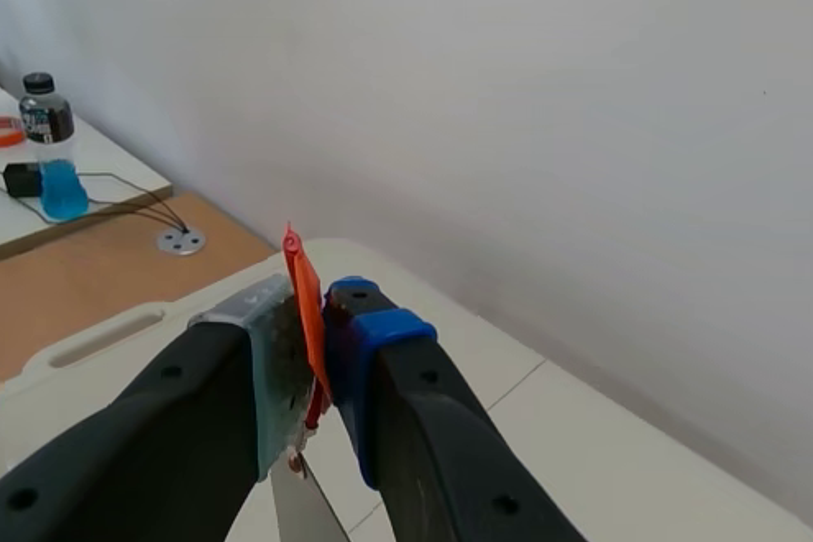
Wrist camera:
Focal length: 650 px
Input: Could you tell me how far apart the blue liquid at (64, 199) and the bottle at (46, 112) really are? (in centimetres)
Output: 15.6 cm.
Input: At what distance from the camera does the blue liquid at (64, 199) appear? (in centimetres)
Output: 102.2 cm.
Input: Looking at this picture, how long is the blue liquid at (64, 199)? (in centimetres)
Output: 9.4 cm.
